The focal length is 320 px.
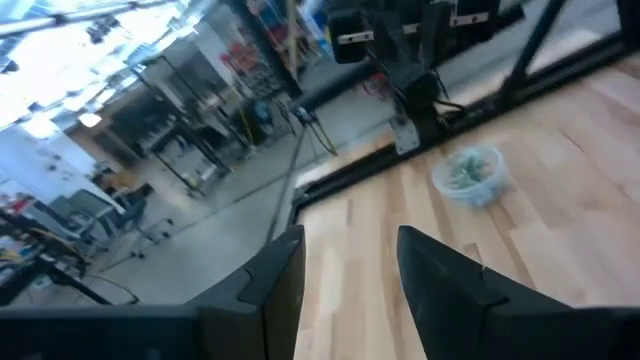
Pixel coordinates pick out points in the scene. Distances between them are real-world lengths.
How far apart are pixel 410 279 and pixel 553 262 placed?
1.206ft

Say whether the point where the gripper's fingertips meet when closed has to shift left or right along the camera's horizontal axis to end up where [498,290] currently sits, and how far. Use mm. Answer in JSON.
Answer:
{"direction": "right", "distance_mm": 25}

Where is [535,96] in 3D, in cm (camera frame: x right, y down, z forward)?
(39.6, -16.2, 59.7)

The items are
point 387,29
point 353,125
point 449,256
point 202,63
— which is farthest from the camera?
point 202,63

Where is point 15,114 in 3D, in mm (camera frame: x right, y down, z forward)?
(-4116, -922, 4294)

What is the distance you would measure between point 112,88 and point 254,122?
2073 mm

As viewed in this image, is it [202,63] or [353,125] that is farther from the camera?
[202,63]

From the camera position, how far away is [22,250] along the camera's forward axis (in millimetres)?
2035

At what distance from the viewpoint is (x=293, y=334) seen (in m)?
0.09

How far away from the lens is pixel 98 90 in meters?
4.38

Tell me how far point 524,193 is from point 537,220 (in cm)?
5.6

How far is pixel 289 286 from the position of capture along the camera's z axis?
0.255ft

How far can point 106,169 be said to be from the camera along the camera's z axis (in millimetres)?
4595

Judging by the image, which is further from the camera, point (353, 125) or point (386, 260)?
point (353, 125)

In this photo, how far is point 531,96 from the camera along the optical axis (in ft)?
1.96

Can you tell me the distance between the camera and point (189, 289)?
285.5 centimetres

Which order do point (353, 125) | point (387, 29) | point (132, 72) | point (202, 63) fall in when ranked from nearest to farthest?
point (387, 29)
point (353, 125)
point (202, 63)
point (132, 72)

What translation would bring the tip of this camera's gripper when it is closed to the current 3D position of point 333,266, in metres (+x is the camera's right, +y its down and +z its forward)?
(0.009, 0.130, 0.471)

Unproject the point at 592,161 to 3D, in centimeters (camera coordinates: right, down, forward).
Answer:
(36.3, -2.9, 43.1)

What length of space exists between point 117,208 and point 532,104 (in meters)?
4.92

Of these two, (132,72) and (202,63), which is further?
(132,72)

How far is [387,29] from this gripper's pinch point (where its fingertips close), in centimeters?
32.3

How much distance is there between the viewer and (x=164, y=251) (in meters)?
3.91

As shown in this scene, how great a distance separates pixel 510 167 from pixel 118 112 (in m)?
5.12

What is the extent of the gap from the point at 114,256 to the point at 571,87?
16.114 ft

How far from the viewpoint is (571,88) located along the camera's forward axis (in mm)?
558

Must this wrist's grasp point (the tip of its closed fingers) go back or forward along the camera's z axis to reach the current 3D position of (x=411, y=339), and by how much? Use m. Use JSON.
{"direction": "forward", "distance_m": 0.288}
